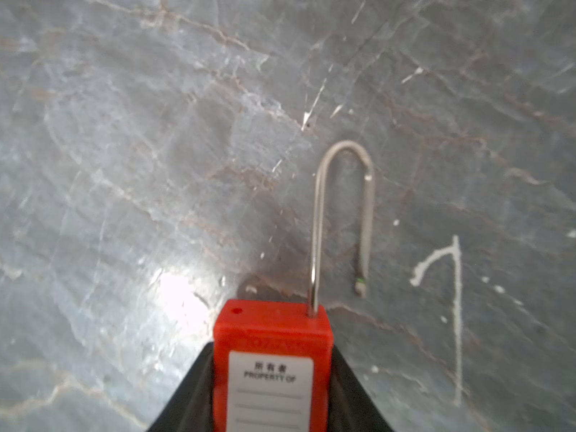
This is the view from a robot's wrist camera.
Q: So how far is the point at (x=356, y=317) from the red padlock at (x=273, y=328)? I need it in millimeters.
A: 44
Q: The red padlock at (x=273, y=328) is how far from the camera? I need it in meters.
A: 0.079
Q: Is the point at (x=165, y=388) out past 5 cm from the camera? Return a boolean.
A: true
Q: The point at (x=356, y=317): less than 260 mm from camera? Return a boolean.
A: true
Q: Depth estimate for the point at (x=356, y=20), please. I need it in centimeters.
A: 9.5
